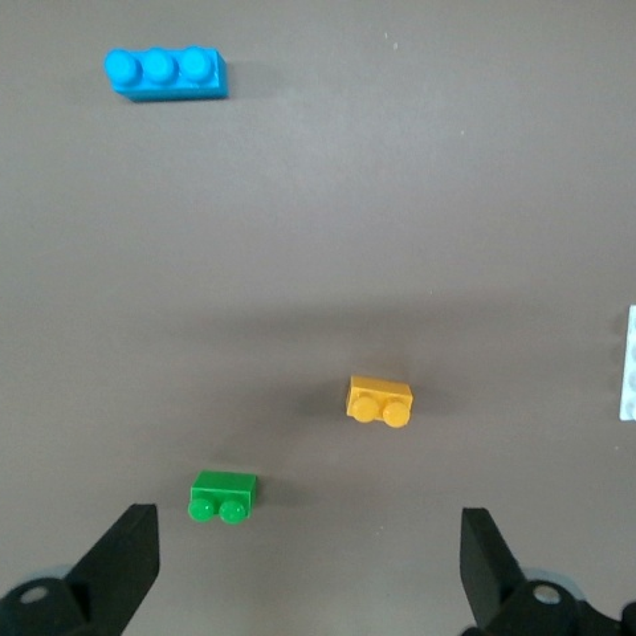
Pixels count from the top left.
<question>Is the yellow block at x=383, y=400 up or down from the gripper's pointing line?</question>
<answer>In gripper coordinates, pointing straight at the yellow block at x=383, y=400 requires the gripper to move down.</answer>
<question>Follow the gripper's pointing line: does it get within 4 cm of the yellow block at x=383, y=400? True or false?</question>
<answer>False.</answer>
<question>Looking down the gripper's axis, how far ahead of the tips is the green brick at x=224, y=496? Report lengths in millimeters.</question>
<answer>Projected onto the approach axis, the distance from the fingertips to the green brick at x=224, y=496 comes to 351 mm.</answer>
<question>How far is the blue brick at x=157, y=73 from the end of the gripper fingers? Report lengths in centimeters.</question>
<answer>Measured from the fingertips, the blue brick at x=157, y=73 is 41.0 cm away.</answer>
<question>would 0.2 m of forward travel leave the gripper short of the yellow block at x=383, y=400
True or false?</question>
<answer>True.</answer>
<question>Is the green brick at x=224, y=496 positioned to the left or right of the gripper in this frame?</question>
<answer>In the photo, the green brick at x=224, y=496 is found to the left of the gripper.</answer>
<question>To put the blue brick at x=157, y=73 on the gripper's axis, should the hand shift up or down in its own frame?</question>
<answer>To aim directly at the blue brick at x=157, y=73, the end effector must shift, in its own frame, up.</answer>
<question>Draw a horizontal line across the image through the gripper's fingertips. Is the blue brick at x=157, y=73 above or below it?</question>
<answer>The blue brick at x=157, y=73 appears above the gripper's fingertips in the image.</answer>
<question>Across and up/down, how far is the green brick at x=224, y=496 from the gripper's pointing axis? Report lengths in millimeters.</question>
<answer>The in-plane displacement from the gripper axis to the green brick at x=224, y=496 amounts to 114 mm left and 146 mm down.</answer>
